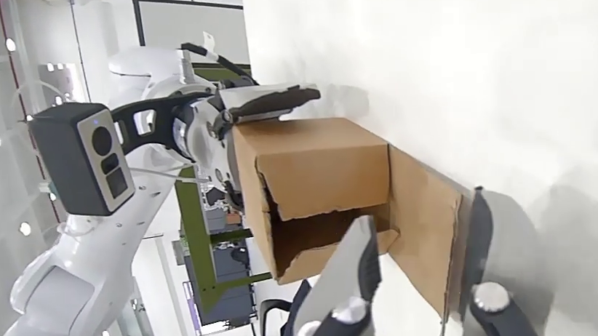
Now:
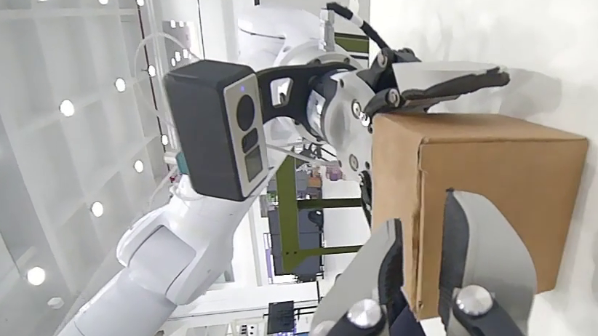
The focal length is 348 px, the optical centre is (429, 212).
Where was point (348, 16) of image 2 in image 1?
[203, 53]
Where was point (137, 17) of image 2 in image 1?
[8, 64]
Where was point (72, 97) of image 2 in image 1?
out of view
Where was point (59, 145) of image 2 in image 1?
out of view
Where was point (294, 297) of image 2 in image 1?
out of view
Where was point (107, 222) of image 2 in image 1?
out of view
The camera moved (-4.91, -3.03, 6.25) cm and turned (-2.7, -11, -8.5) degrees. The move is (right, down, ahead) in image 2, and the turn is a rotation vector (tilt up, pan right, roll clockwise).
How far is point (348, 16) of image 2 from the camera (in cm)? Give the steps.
Match in image 1: (203, 53)
Lens distortion: small
Corrected for the turn = (203, 53) rotated by (2.7, 11, 8.5) degrees = (309, 23)
Shift in x = 309 - 348 = -39 px
Pixels from centre = 309 - 429 = -120 px
Depth = (focal length × move right - pixels from centre × move ahead) / shift = (348 × (-4.91) - (-120) × 6.25) / (-39) = (-1708.68 - (-750)) / (-39) = -958.68 / (-39) = 24.6 cm
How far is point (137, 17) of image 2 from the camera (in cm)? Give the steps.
Match in image 1: (8, 64)
Lens distortion: too large to triangulate
Estimated depth ≈ 558.9 cm
